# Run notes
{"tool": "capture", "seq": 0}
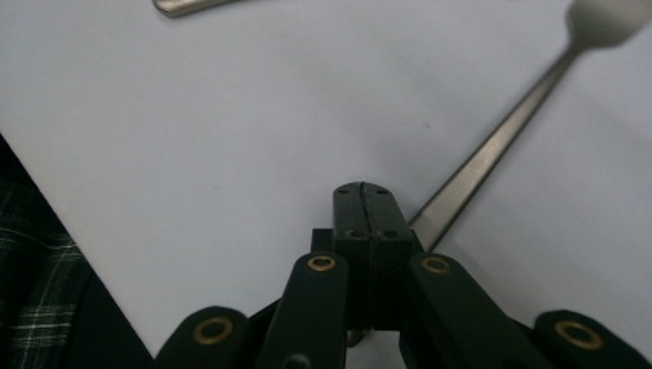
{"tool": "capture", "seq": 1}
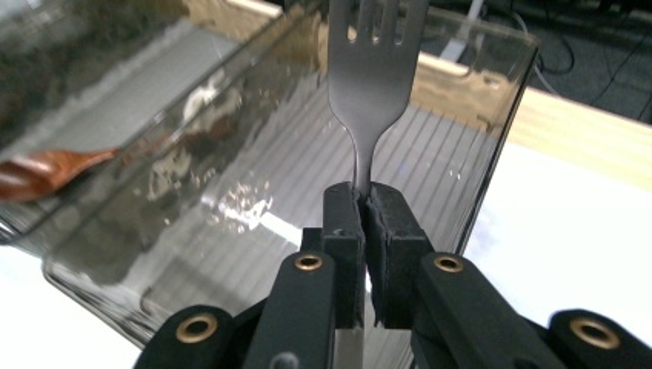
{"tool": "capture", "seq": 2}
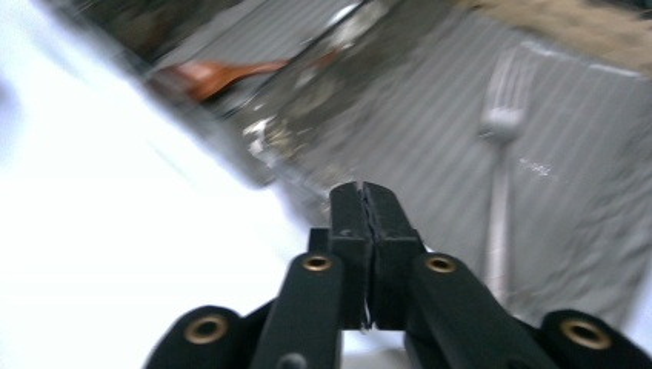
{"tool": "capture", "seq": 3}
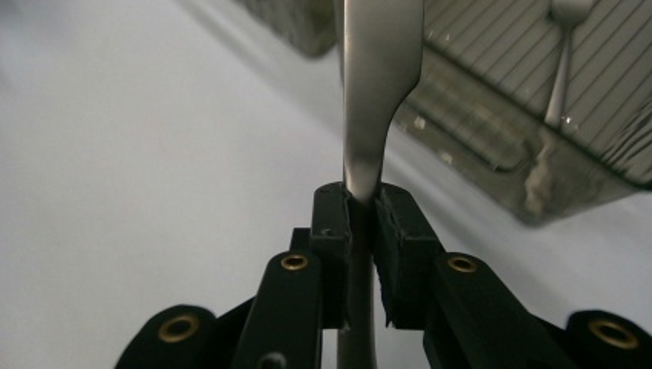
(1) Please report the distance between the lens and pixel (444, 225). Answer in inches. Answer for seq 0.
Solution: I'd say 3.5 in.
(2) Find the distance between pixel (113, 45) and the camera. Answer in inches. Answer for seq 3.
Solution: Around 9.8 in.
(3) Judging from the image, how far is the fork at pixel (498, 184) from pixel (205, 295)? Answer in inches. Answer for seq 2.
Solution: Close to 7.6 in.
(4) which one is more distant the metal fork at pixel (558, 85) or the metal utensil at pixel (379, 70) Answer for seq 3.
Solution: The metal fork is deeper.
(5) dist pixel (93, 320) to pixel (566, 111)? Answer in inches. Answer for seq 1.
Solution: That's roughly 15.8 in.
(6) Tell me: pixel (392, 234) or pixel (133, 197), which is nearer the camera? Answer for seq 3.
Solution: That's pixel (392, 234).
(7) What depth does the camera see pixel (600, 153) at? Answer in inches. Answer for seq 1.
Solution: Close to 10.9 in.
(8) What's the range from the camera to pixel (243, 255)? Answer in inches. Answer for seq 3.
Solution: The depth is 7.4 in.
